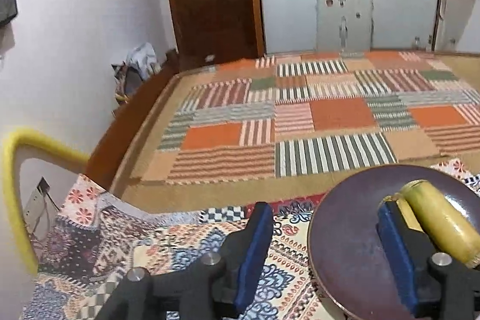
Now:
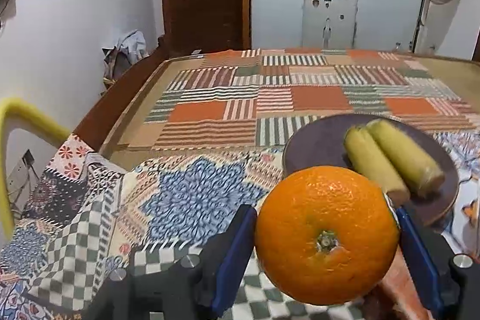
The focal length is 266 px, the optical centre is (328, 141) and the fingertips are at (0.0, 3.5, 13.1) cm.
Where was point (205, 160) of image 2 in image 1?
[219, 234]
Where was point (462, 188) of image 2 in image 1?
out of view
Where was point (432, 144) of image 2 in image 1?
[476, 202]
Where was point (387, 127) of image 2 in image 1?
[427, 193]
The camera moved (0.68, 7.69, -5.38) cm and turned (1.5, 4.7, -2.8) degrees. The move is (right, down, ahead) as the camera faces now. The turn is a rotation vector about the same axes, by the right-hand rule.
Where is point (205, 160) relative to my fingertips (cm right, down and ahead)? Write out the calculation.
Match in image 1: (219, 234)
Lens distortion: too large to triangulate
Depth by eye ≈ 29.9 cm
Right of the camera ≈ -15.0 cm
Down from the camera ≈ 2.4 cm
From the fingertips = (right, down, depth) − fingertips = (-15.0, 2.4, 29.9) − (0.0, 3.5, 13.1) = (-15.0, -1.1, 16.8) cm
Between the fingers? no
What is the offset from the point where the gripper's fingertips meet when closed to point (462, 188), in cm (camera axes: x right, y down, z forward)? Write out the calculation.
Match in image 1: out of view, so can't triangulate
Depth by eye ≈ 29.0 cm
Right of the camera ≈ 16.3 cm
Down from the camera ≈ 5.7 cm
From the fingertips = (right, down, depth) − fingertips = (16.3, 5.7, 29.0) − (0.0, 3.5, 13.1) = (16.3, 2.2, 15.9) cm
Between the fingers? no
